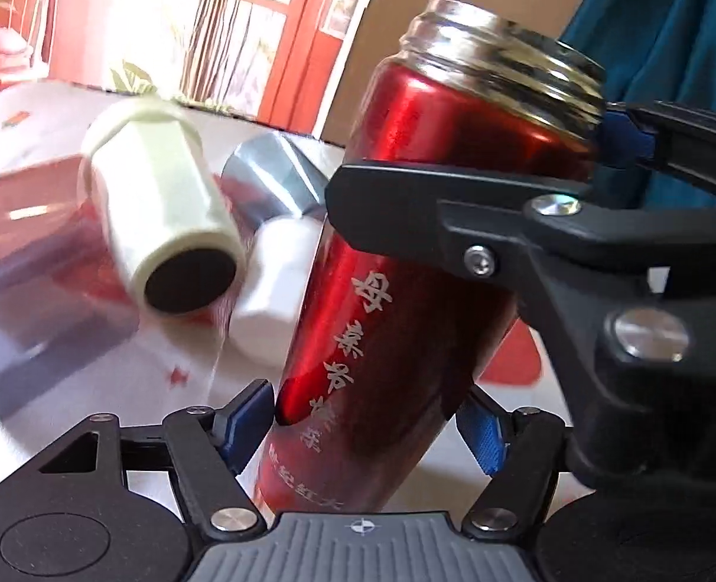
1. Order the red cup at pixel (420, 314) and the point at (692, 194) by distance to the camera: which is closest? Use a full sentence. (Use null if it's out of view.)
Between the red cup at pixel (420, 314) and the point at (692, 194), the one that comes first in depth is the red cup at pixel (420, 314).
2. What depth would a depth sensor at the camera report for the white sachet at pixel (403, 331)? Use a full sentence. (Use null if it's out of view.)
null
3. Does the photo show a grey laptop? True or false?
False.
